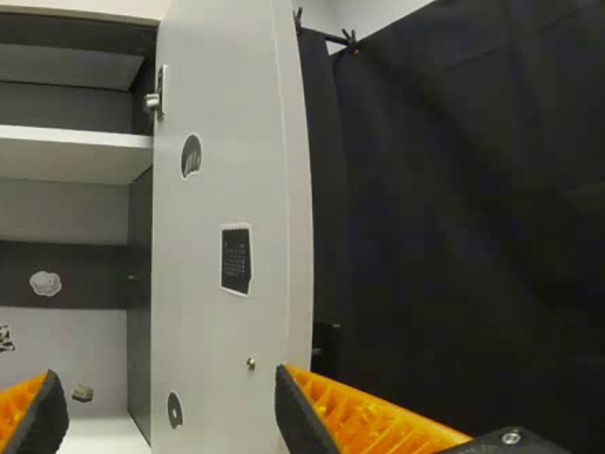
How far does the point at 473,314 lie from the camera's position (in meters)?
0.962

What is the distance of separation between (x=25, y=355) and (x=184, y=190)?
21.00 inches

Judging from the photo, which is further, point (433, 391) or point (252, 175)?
point (433, 391)

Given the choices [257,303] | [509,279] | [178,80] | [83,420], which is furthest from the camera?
[509,279]

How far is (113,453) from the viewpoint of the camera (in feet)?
1.675

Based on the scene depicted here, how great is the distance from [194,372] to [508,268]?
2.682 feet

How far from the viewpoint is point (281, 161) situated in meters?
0.201

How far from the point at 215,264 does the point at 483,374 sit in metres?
0.884

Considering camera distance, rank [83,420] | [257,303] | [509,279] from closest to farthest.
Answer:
1. [257,303]
2. [83,420]
3. [509,279]

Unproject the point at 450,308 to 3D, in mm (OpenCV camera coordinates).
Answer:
(365, 224, 1008)

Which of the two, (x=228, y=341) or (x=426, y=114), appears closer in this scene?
(x=228, y=341)

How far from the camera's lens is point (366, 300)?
46.95 inches

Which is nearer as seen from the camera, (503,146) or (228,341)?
(228,341)

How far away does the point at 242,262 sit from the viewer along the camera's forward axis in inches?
9.30

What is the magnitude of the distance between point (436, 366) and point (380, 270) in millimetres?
331

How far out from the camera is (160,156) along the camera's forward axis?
1.312ft

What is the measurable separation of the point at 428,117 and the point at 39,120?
0.921 meters

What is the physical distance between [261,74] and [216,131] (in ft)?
0.228

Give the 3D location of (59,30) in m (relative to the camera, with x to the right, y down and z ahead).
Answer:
(-0.267, -0.257, 0.399)

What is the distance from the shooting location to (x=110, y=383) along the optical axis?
690 millimetres

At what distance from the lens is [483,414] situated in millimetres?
882

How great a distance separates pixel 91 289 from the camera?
673 millimetres

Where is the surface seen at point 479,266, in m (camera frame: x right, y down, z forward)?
(0.418, 0.110, 0.968)
